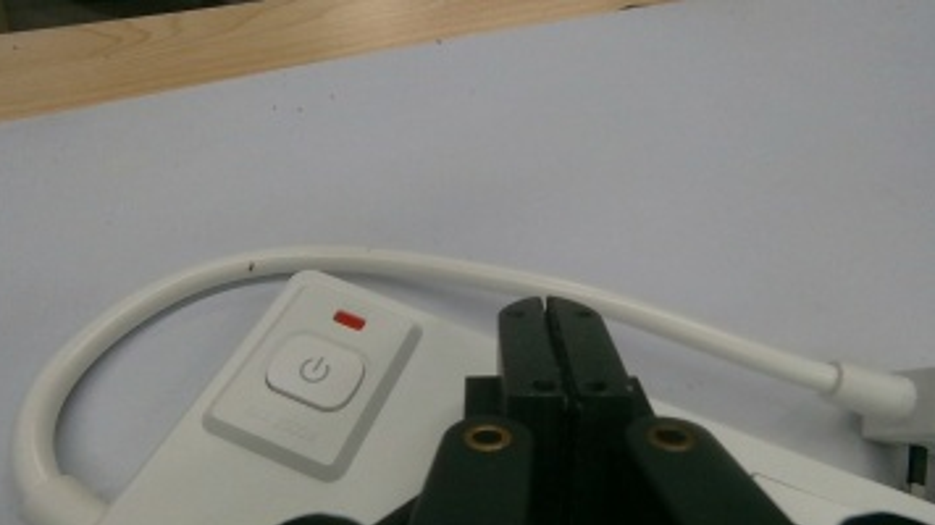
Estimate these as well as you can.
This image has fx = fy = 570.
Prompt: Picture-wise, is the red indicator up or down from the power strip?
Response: up

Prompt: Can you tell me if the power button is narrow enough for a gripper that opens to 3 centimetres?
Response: Yes

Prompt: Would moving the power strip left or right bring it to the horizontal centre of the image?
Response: right

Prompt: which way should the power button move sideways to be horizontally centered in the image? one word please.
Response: right

